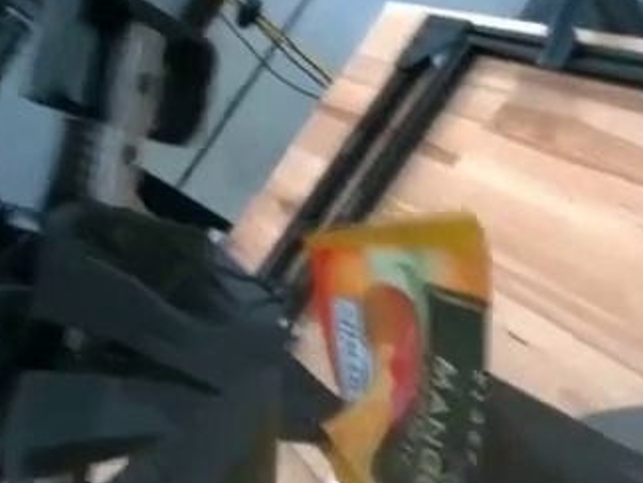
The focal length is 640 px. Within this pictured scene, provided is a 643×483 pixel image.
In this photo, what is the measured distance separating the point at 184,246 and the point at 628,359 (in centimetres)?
32.2

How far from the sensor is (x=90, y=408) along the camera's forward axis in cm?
15.6

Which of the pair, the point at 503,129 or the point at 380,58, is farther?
the point at 380,58

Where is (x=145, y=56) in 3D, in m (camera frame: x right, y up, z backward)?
(-0.049, 0.052, -0.183)

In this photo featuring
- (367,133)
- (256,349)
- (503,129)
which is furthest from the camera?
(367,133)

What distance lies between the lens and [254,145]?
252.4 centimetres

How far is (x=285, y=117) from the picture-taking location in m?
2.47

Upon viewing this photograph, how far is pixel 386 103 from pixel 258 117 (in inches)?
79.55

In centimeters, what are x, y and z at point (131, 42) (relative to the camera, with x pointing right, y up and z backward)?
(-5.2, 5.4, -18.0)

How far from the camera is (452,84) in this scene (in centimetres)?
61.5

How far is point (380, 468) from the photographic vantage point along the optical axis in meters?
0.12

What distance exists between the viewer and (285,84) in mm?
2587

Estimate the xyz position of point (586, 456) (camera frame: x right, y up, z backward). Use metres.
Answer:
(0.030, -0.025, -0.072)

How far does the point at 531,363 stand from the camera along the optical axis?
0.44m

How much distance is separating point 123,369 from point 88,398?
1.1cm

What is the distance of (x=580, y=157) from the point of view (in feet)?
1.61

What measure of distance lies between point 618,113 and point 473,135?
123 mm

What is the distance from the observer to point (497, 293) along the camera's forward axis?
1.589 feet

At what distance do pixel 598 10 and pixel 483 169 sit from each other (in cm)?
15.1

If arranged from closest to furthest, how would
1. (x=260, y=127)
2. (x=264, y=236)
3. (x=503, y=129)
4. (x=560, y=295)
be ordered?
(x=560, y=295) < (x=503, y=129) < (x=264, y=236) < (x=260, y=127)

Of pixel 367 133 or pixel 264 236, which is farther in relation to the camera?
pixel 264 236

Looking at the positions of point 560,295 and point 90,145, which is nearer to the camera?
point 90,145

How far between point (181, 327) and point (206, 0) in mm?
769
